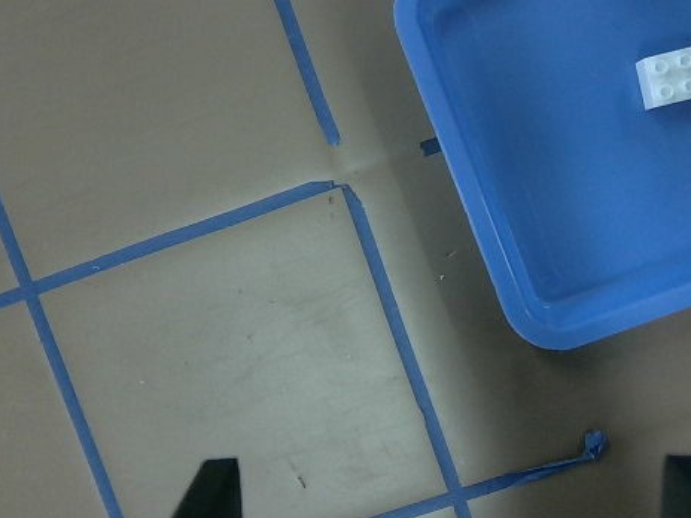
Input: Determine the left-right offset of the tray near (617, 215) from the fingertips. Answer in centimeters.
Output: right by 13.4 centimeters
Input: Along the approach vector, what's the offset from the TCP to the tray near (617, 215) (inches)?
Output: 12.3 inches
